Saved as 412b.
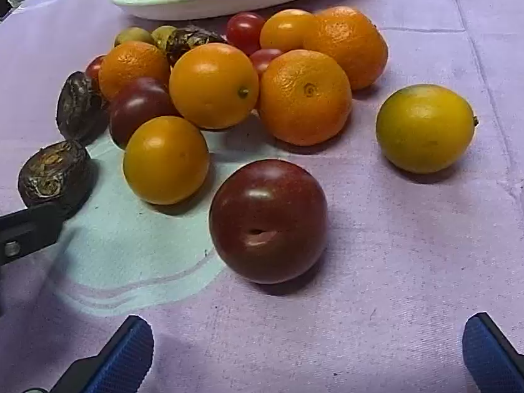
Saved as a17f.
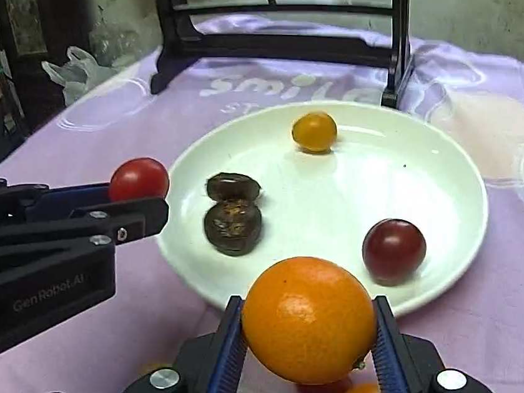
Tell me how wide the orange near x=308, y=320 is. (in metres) 0.037 m
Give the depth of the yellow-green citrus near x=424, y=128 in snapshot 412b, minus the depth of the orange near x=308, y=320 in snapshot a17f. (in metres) 0.042 m
